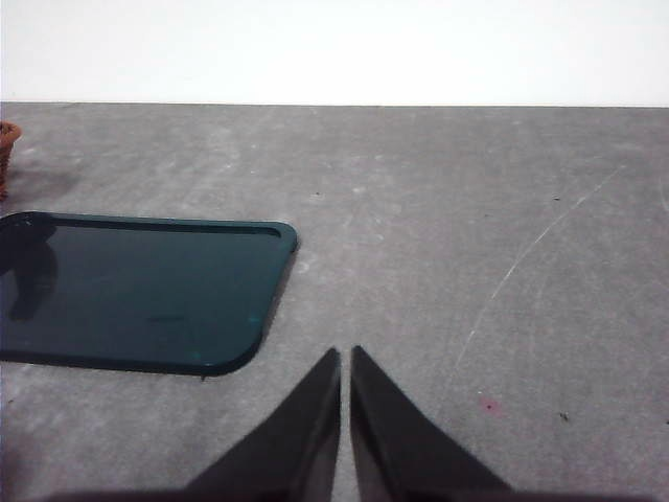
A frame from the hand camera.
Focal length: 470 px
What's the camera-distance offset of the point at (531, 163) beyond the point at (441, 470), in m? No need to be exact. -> 0.43 m.
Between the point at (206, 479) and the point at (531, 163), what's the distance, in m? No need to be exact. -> 0.50 m.
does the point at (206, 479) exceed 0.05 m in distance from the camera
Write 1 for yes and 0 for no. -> 1
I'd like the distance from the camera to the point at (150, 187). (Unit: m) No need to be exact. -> 0.48 m.
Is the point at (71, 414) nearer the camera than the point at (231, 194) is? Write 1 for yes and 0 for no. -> 1
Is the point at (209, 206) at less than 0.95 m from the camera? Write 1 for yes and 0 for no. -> 1
